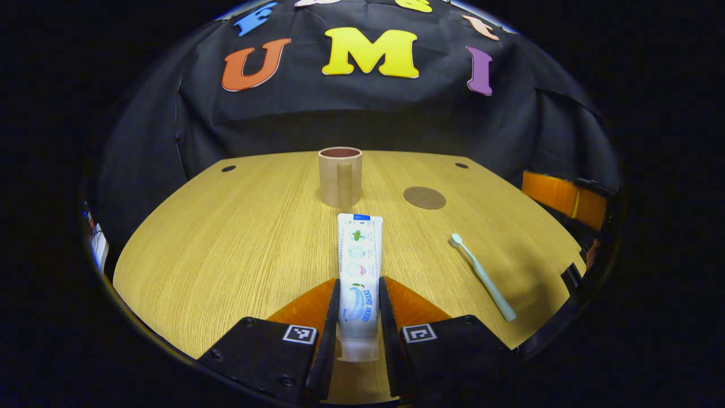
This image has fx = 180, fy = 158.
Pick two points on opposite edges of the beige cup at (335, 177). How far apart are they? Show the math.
Real span ~ 7.1 cm
Opposite edges: (320, 177), (361, 177)
Span in the image = 361 - 320 = 41 px
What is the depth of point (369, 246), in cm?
13.5
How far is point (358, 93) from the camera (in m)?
0.559
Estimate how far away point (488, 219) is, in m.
0.334
